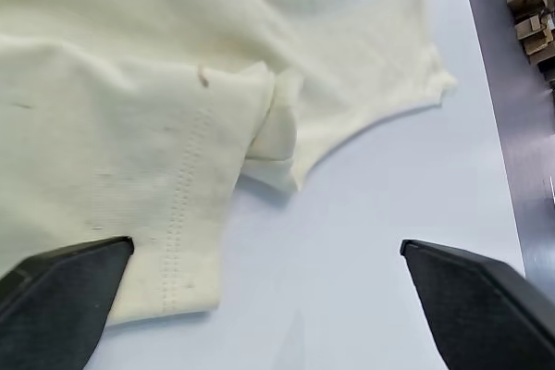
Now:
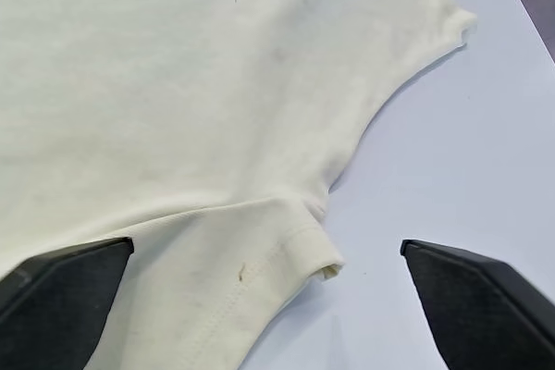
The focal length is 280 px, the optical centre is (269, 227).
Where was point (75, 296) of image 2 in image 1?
on the gripper
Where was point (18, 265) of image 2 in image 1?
on the gripper
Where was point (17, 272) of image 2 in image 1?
on the gripper
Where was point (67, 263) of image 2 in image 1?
on the gripper
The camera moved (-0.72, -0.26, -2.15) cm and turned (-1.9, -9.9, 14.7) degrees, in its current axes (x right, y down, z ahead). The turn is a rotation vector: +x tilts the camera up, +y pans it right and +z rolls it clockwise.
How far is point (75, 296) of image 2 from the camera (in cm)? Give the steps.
In image 1: it moves with the camera, so can't triangulate
Depth by eye ≈ 7.0 cm
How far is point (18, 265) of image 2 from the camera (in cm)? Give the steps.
In image 1: it moves with the camera, so can't triangulate
Depth by eye ≈ 6.3 cm
